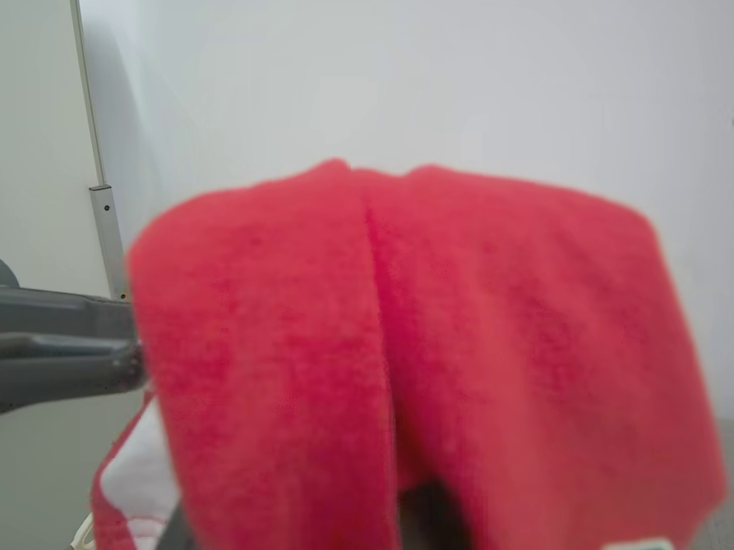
**Tell me how far into the scene the spot at x=11, y=162 sits, measured from the camera. Round it.**
~68 cm.

**Tell me how far into the scene the spot at x=131, y=174 sits, measured from the camera. Round it.**
~100 cm.

**Tell me how far into the scene the spot at x=109, y=56 sits, measured from the camera. Round it.**
~89 cm.

**Tell me how far into the scene the spot at x=110, y=11 sits, measured from the camera. Round it.**
~86 cm.

**Tell me how far into the scene the spot at x=490, y=94 sits, measured from the camera. Round it.**
~55 cm.

